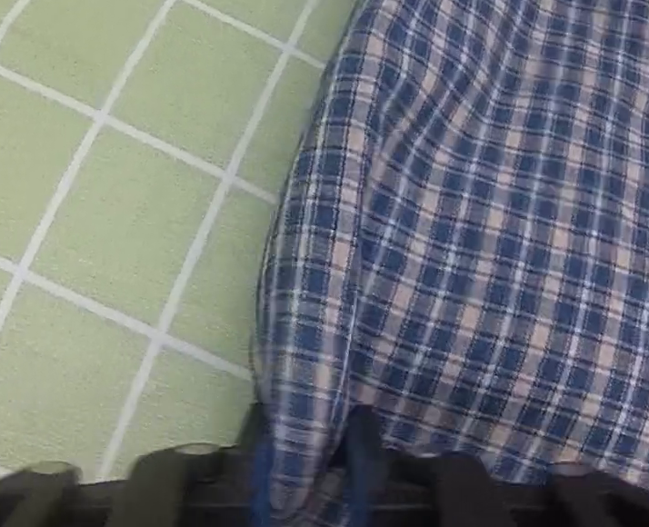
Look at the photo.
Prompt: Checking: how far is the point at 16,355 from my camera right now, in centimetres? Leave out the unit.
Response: 13.6

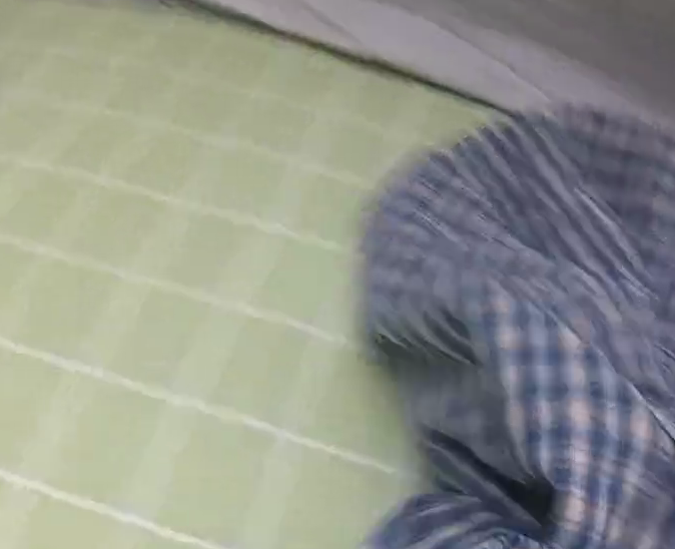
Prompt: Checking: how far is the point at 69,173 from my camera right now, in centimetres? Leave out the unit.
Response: 31.5

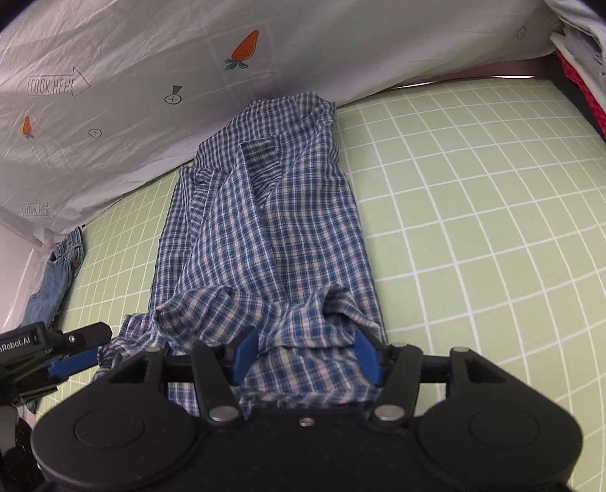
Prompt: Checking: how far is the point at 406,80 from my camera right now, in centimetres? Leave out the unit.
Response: 36.6

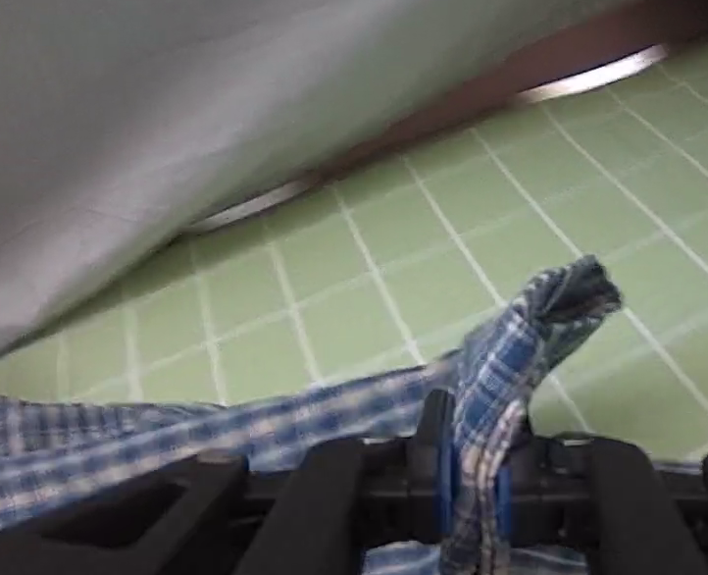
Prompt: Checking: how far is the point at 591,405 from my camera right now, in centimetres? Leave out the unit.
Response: 23.6

